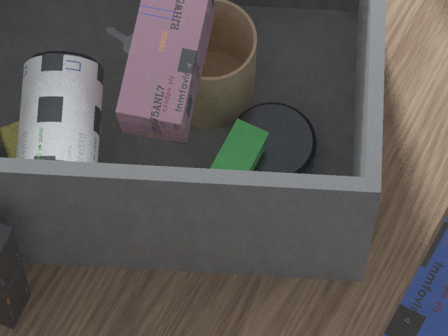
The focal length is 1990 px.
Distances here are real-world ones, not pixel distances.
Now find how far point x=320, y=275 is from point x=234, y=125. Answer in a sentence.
It comes to 16 centimetres.

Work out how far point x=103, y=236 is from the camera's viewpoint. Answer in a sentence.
Point x=103, y=236 sits about 182 centimetres away.

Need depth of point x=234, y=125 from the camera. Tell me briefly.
Depth: 187 centimetres.

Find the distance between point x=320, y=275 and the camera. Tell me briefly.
Around 188 centimetres.

